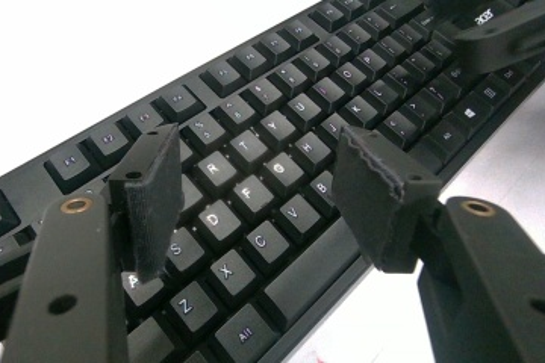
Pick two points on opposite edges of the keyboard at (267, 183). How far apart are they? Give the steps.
Actual size ≈ 13.0 cm
Endpoints: (202, 66), (334, 302)
Size in pixels = √((334 − 202)² + (302 − 66)²) = 270 px
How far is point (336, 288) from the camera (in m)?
0.132
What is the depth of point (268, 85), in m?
0.168
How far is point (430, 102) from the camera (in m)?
0.178
